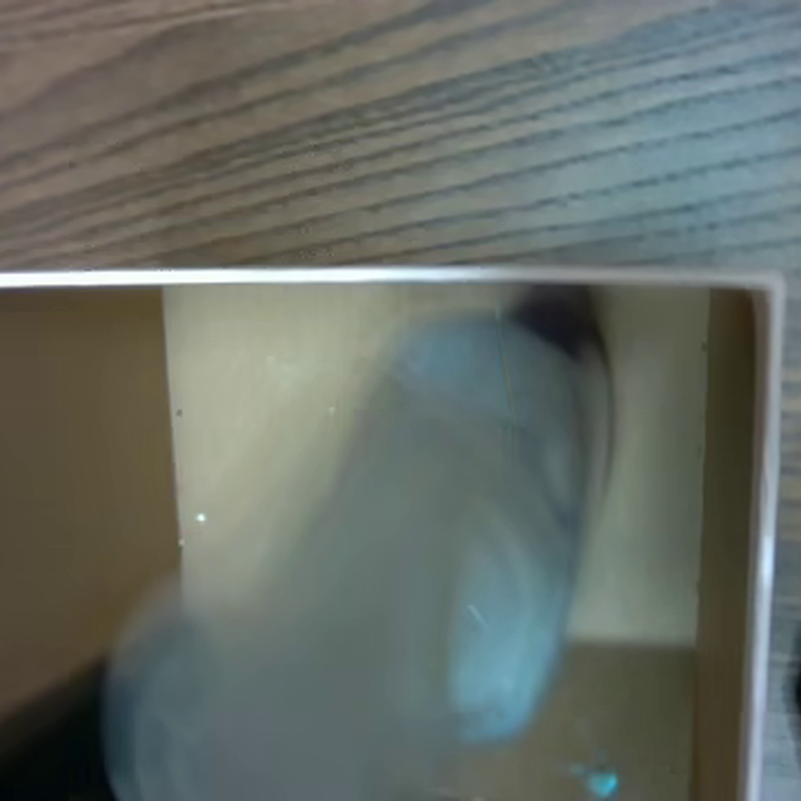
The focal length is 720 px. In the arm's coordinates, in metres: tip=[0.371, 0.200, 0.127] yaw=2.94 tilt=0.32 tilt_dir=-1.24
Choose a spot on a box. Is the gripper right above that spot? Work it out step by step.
Box: at (103, 410)
Where the gripper would land: (564, 442)
Gap right in the image ~ -0.138 m
Gap up in the image ~ 0.012 m
Image right, in the arm's axes = (cos(yaw), sin(yaw)) = (cos(2.94), sin(2.94)) = (-0.980, 0.200)
Image up, in the arm's axes = (-sin(yaw), cos(yaw)) = (-0.200, -0.980)
Move = gap right * image right + gap up * image up = -0.138 * (-0.980, 0.200) + 0.012 * (-0.200, -0.980) = (0.133, -0.039) m
Target = tip + move = (0.371, 0.200) + (0.133, -0.039) = (0.504, 0.161) m
Length of the move = sqrt(0.133**2 + (-0.039)**2) = 0.139 m
Lined up (within 0.02 m)? 0.139 >= 0.02, so no
